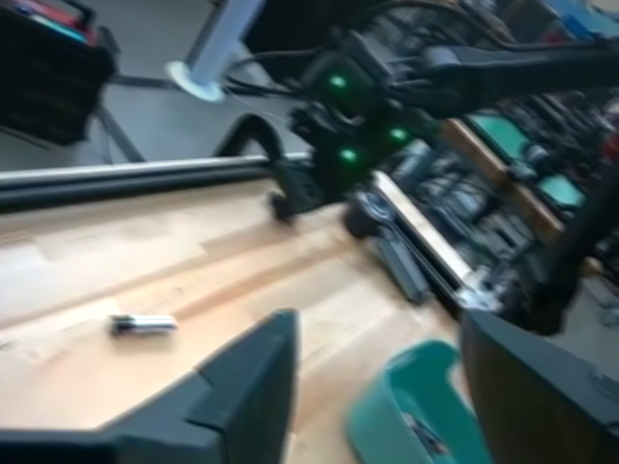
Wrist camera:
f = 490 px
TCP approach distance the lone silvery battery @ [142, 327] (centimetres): 25
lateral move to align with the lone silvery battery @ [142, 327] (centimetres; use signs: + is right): -17
